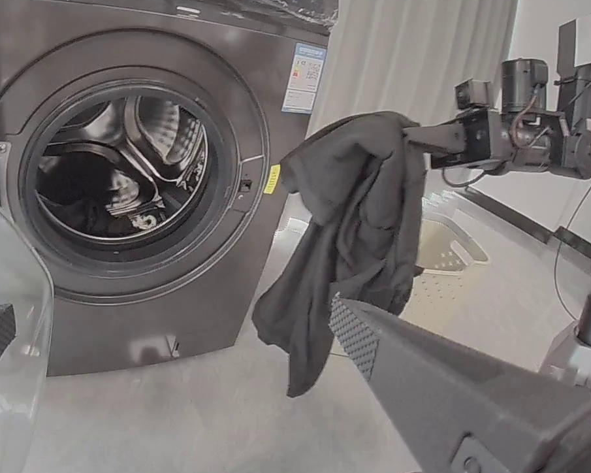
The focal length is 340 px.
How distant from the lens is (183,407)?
2.255 feet

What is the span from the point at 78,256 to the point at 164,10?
1.290ft

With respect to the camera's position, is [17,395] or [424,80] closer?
[17,395]

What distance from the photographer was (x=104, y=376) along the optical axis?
0.655 meters

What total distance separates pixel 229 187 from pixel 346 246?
222 mm

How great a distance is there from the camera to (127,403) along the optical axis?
0.634 m

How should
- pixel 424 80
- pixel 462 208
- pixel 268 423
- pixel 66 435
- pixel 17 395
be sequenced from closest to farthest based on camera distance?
pixel 17 395, pixel 66 435, pixel 268 423, pixel 424 80, pixel 462 208

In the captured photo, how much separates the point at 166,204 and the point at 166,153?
0.412 feet

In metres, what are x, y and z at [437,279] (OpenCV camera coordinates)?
(0.345, 0.113, 0.866)

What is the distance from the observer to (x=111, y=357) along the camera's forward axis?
2.076 ft

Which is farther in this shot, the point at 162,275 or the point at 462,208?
the point at 462,208

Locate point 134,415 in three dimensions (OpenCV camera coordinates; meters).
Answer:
(-0.287, 0.379, 0.623)

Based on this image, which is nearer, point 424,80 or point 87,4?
point 87,4

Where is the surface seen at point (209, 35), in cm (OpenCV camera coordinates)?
(-9.8, -25.5, 37.5)

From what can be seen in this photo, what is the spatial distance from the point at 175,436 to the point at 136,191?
56.2 cm

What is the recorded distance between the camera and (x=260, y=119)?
507 mm

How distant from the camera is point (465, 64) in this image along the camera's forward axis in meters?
1.678

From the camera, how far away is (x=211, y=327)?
746 millimetres

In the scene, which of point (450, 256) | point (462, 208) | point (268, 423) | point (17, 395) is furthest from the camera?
point (462, 208)

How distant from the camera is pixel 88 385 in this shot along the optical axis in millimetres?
620

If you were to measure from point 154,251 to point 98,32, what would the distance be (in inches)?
14.75

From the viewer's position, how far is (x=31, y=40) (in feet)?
0.813

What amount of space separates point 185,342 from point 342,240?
0.468 m
